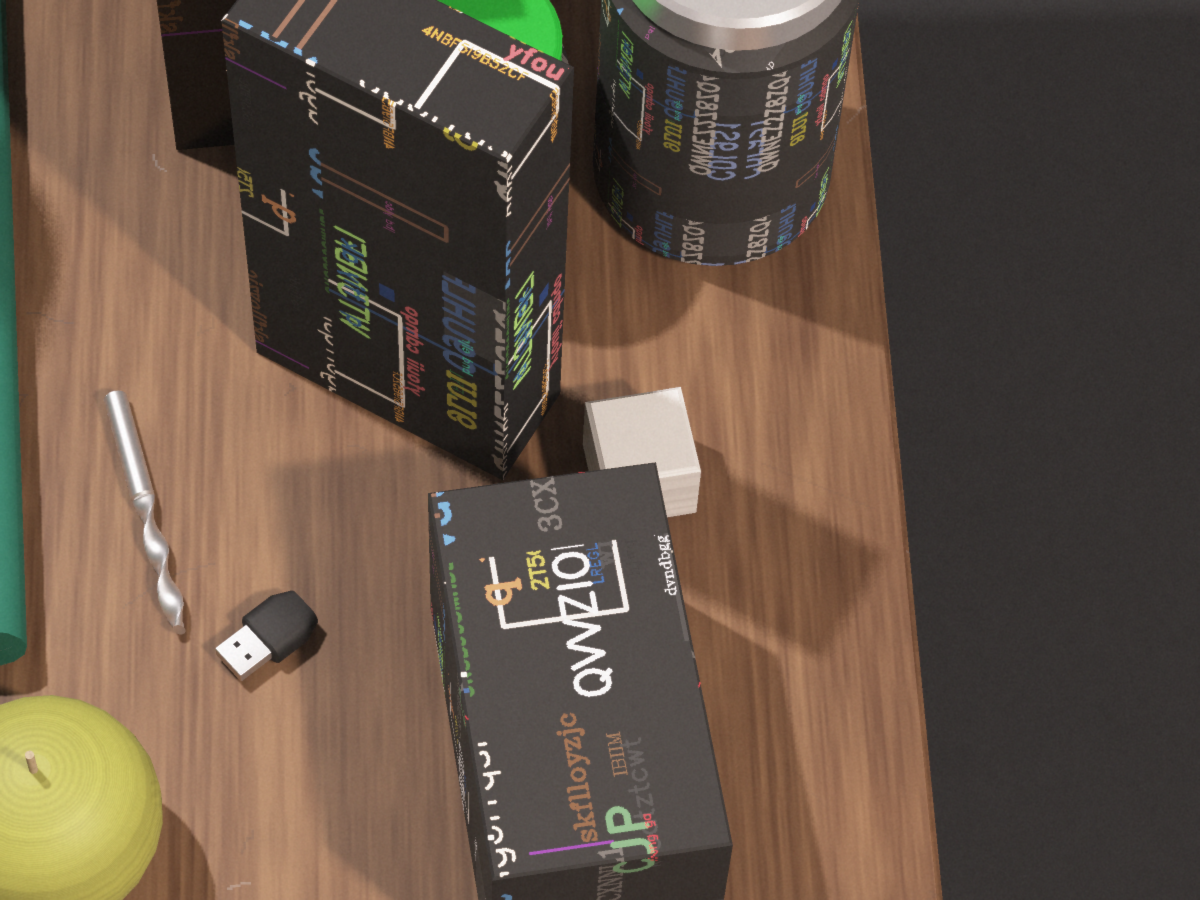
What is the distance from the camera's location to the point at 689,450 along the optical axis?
1089mm

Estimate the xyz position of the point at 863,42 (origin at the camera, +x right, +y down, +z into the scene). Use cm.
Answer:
(14.4, -22.2, 197.4)

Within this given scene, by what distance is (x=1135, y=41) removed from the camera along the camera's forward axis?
6.494 ft

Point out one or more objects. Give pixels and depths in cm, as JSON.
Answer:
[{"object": "block", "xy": [646, 441], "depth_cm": 109.0}]

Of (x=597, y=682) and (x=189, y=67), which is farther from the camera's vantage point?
(x=189, y=67)

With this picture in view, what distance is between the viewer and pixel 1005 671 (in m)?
1.796

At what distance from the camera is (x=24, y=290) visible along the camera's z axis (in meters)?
1.143

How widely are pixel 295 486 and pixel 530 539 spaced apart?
11.9 cm

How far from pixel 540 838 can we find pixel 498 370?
15.1 centimetres

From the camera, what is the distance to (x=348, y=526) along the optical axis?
1107 mm

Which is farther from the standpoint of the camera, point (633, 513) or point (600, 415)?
point (600, 415)

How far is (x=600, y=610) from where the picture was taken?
1011mm

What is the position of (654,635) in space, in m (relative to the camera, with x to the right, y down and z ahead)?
(0.015, 0.052, 1.008)

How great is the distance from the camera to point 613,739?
99.2 centimetres

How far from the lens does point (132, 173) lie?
45.88 inches

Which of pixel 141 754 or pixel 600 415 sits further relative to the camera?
pixel 600 415

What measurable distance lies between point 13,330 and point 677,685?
0.255m

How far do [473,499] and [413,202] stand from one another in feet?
0.287
